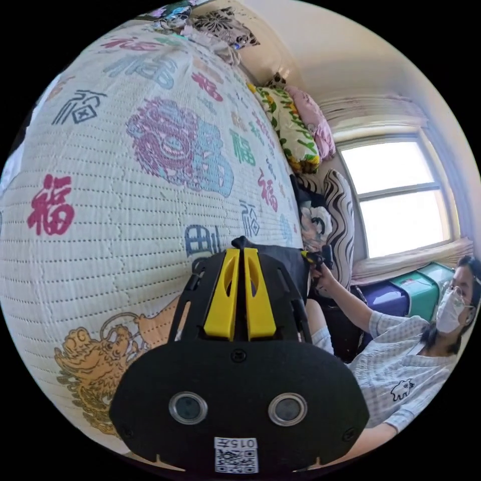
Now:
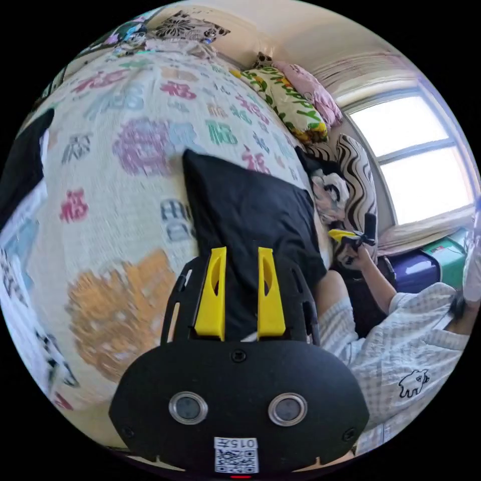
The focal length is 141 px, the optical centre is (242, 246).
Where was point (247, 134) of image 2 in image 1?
[262, 156]
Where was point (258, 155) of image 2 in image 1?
[269, 181]
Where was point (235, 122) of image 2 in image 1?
[253, 139]
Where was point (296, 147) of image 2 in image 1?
[290, 175]
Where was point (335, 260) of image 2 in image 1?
[312, 288]
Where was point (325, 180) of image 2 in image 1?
[312, 212]
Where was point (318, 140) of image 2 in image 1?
[309, 171]
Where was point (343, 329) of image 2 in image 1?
hidden
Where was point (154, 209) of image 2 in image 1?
[176, 235]
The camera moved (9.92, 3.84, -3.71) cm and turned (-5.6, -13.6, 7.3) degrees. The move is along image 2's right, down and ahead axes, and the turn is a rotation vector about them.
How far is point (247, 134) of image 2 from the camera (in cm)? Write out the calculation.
Same point in image 1: (262, 156)
Lens distortion: too large to triangulate
Estimated depth ≈ 40.2 cm
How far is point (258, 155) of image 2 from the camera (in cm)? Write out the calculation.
Same point in image 1: (269, 181)
Lens distortion: too large to triangulate
Estimated depth ≈ 41.1 cm
